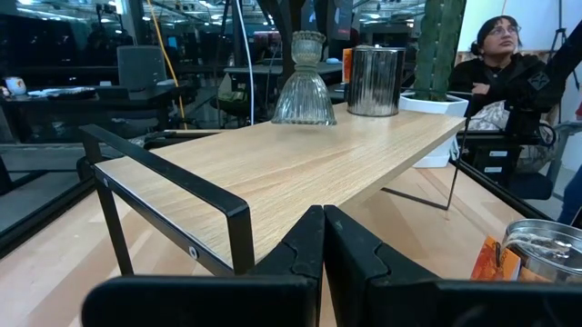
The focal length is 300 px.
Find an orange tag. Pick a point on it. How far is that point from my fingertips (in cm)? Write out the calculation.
Where the fingertips would meet: at (320, 217), depth ≈ 11.0 cm
Orange tag: at (497, 262), depth ≈ 25.1 cm
Forward = object depth − fingertip depth = 25.1 − 11.0 = 14.1 cm
Right of the fingertips ≈ 16.6 cm
Down from the fingertips ≈ 6.4 cm
Distance = √(forward² + right² + down²) = √(14.1² + 16.6² + 6.4²) = 22.7 cm
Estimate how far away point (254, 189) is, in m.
0.198
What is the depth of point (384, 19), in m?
2.215
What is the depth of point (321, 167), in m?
0.232
